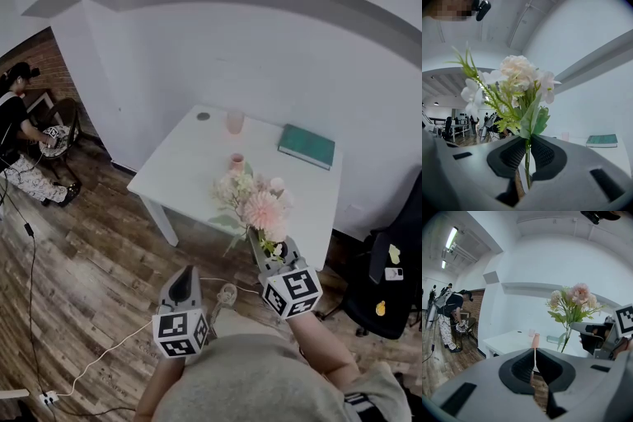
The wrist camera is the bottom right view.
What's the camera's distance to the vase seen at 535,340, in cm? 49 centimetres
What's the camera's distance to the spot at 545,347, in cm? 54 centimetres
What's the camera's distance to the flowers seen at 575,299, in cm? 16 centimetres
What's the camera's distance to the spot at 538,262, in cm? 80 centimetres
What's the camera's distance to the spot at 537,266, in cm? 80 centimetres
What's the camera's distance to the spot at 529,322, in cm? 96 centimetres
